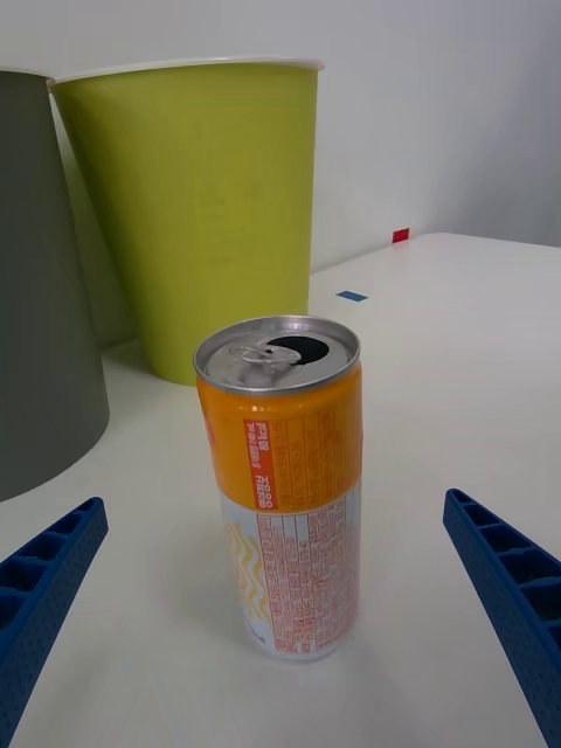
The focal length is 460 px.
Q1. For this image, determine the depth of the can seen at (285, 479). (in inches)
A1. 5.4 inches, roughly.

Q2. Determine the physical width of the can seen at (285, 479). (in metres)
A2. Somewhere near 0.046 metres.

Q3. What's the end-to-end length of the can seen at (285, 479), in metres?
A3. It comes to about 0.134 metres.

